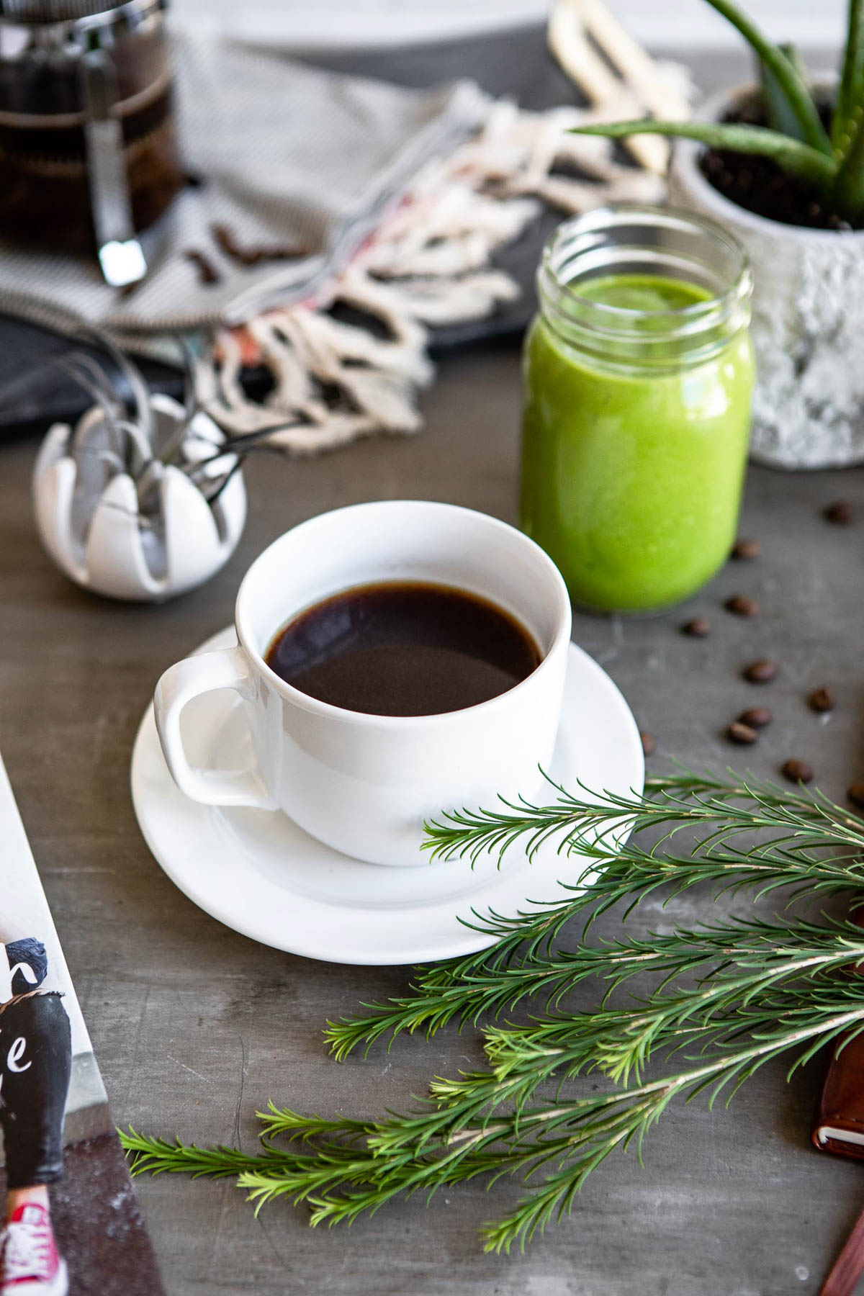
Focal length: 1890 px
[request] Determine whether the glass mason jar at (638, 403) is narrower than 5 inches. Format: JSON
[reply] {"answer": true}
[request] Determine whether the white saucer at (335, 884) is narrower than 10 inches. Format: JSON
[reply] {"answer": true}
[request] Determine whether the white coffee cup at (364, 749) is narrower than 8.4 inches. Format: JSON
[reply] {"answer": true}
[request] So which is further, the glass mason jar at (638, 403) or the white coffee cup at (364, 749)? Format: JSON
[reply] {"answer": "glass mason jar"}
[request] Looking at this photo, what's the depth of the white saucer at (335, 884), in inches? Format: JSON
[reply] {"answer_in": 21.1}
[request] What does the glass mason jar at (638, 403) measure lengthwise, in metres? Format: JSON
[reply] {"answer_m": 0.129}
